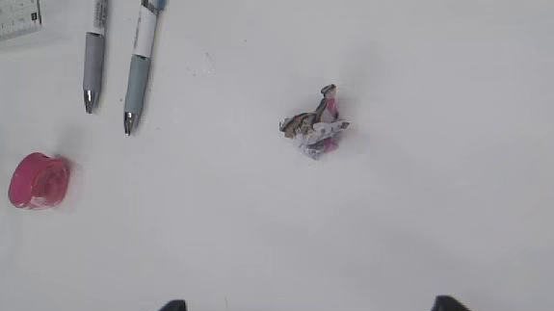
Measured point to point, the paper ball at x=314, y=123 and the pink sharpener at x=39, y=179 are 20.3 cm apart.
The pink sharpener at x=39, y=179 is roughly 3.8 cm across.
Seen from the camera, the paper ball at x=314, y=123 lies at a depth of 27.2 cm.
